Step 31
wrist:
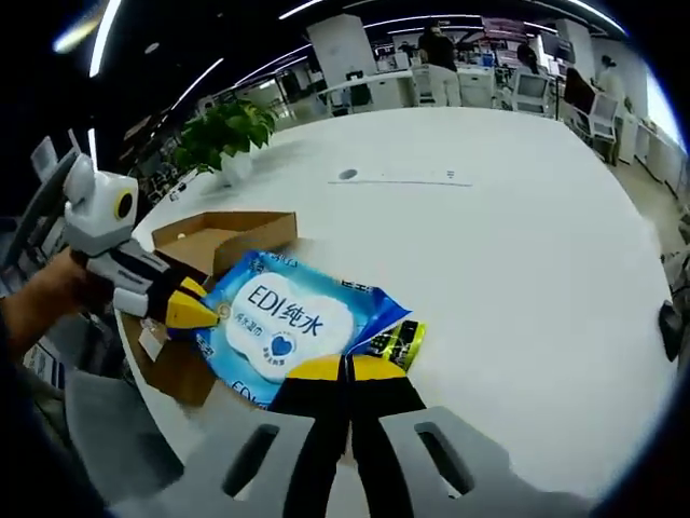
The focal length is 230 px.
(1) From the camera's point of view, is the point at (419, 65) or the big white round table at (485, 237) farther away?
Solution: the point at (419, 65)
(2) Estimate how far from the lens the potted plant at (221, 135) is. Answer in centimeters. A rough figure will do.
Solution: 54 cm
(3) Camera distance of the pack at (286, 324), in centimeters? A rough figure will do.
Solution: 15 cm
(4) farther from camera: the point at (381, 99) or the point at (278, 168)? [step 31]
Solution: the point at (381, 99)
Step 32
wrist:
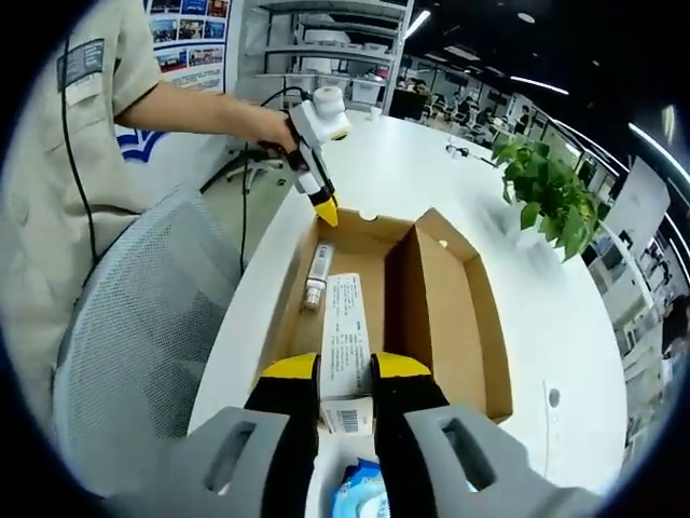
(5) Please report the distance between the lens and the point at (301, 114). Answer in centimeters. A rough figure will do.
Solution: 25 cm
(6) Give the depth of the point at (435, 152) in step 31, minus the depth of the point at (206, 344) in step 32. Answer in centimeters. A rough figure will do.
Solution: 15 cm
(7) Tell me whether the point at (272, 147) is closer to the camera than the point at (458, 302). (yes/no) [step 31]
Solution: no
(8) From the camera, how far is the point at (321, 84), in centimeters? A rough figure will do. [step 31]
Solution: 442 cm
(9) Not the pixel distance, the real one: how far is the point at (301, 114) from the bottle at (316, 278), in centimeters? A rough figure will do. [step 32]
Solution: 22 cm
